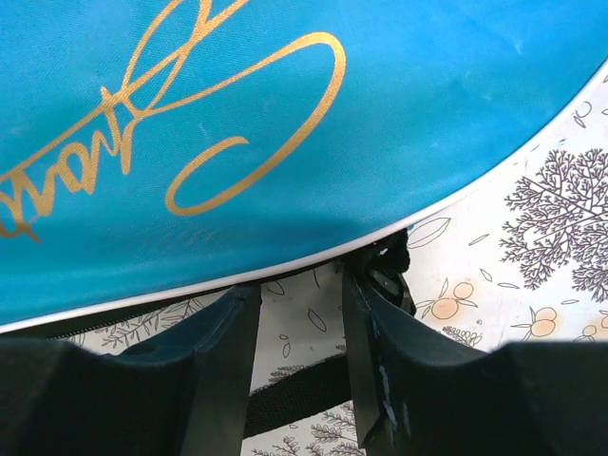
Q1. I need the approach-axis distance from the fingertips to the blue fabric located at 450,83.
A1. Roughly 2.0 cm.

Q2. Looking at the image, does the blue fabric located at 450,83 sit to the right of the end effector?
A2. Yes

